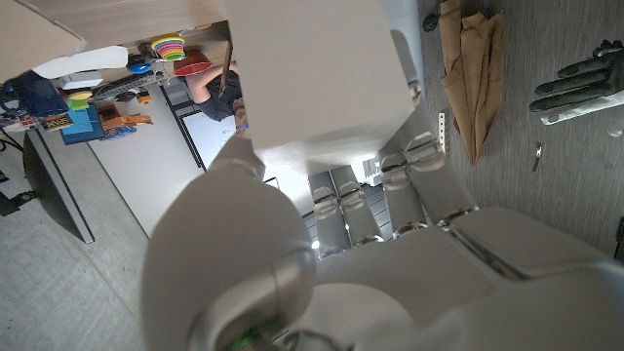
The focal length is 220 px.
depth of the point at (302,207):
2734 millimetres
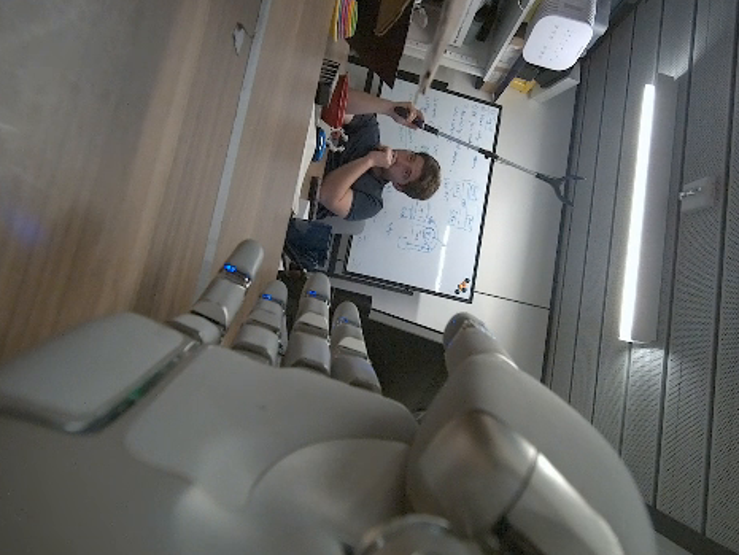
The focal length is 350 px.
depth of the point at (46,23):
103 millimetres
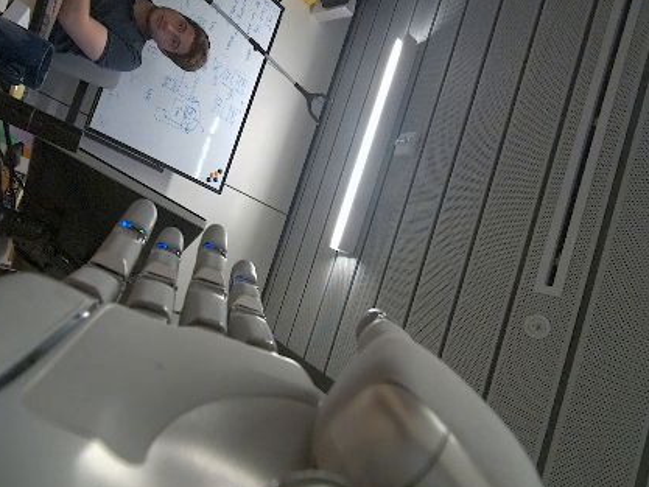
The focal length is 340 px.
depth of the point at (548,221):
1368 millimetres
